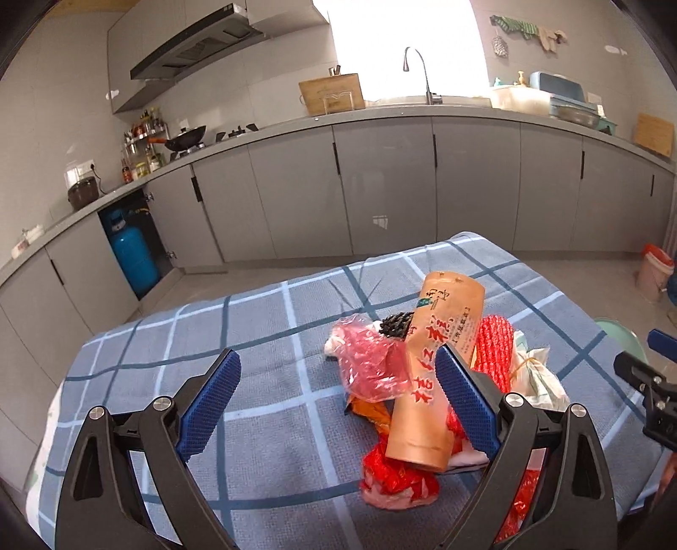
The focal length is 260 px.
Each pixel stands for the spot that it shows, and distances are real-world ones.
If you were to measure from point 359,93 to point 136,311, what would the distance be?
73.15 inches

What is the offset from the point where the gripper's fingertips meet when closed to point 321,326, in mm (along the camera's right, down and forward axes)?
(-17, 28, 201)

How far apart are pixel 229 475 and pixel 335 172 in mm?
1141

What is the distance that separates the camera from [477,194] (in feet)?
3.34

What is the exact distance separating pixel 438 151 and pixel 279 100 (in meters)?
1.12

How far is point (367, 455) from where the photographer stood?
163 mm

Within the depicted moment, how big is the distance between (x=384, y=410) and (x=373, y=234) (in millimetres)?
1103

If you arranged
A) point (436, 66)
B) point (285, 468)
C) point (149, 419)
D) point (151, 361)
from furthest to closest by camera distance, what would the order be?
point (436, 66) → point (151, 361) → point (285, 468) → point (149, 419)

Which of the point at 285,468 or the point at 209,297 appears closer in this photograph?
the point at 285,468

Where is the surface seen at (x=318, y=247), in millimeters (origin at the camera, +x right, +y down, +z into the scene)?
(-85, -157, 1349)

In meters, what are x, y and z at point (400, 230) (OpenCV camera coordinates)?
(0.308, -0.223, 1.208)

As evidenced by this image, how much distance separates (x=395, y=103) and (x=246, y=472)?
172.8 cm

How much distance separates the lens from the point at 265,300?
40.0 centimetres

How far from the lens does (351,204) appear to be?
1.18 m

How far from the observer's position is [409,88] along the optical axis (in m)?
1.23

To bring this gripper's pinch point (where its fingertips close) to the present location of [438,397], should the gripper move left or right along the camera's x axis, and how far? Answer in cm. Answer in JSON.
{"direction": "right", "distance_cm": 7.0}

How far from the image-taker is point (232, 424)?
9.01 inches

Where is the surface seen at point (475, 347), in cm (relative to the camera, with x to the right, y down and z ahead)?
(11.2, 5.6, 18.3)

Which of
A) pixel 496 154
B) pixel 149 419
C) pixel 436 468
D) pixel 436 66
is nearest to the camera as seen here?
pixel 149 419

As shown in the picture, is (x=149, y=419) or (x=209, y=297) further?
(x=209, y=297)

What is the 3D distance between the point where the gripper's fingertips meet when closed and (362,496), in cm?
12.3

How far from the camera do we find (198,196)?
1289 mm

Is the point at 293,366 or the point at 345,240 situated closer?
the point at 293,366

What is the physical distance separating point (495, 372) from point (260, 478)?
21.5 cm

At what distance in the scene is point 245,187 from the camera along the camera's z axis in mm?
1225

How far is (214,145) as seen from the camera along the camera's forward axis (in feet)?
3.63

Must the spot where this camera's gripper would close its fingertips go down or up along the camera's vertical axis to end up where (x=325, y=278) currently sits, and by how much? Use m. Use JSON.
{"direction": "up", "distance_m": 0.034}
